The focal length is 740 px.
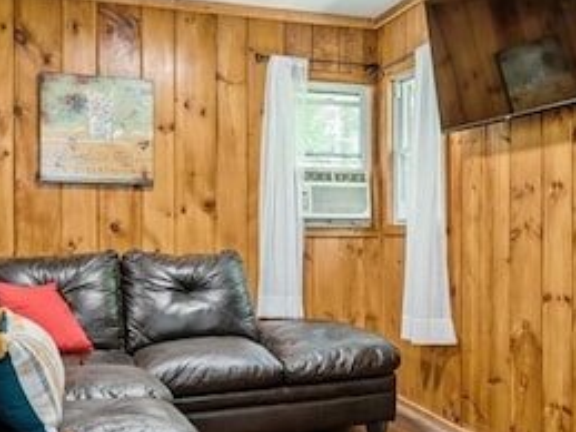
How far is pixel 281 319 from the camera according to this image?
14.0 feet

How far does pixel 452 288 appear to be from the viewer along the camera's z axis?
3.83 meters

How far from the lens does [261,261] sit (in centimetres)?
446

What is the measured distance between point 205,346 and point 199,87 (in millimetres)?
1757

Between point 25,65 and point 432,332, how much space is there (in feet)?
8.67

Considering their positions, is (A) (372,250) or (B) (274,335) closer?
(B) (274,335)

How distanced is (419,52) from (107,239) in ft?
6.72

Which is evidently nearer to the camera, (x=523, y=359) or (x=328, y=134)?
(x=523, y=359)

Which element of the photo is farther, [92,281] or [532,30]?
[92,281]

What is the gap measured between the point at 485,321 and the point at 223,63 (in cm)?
222

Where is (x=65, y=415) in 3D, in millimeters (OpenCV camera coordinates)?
(-649, 589, 2217)

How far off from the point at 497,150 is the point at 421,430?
1.49 m

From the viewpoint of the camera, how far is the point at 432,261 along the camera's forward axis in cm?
382

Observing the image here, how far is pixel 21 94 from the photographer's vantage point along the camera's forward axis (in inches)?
167

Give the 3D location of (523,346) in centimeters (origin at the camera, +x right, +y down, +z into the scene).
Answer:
(106, 58, 321)

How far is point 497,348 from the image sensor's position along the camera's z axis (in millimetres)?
3423

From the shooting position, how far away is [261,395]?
329 centimetres

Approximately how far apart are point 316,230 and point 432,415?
1335 mm

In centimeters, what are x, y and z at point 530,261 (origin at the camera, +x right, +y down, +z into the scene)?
(107, 20, 318)

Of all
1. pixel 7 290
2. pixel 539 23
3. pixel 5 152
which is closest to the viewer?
pixel 539 23

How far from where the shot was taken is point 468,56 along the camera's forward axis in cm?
333

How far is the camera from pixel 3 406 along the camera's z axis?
6.39 feet

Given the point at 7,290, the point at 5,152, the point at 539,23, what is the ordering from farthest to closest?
the point at 5,152, the point at 7,290, the point at 539,23
